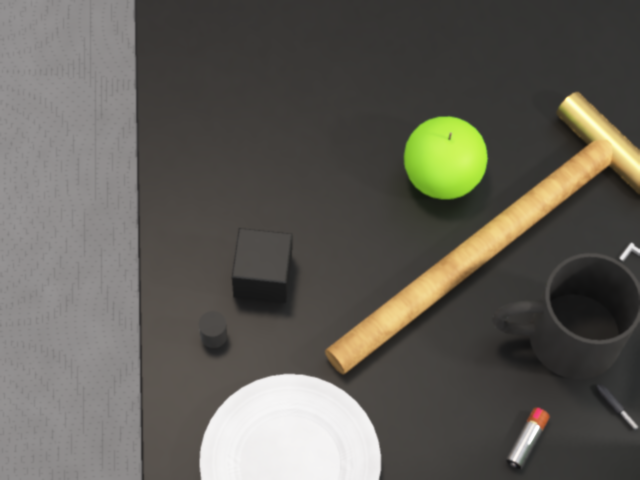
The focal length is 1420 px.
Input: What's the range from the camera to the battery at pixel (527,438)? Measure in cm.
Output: 113.1 cm
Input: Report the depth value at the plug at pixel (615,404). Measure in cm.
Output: 115.2 cm
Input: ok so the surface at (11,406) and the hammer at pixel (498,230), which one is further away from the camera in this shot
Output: the surface at (11,406)
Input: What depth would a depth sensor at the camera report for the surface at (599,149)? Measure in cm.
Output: 123.2 cm
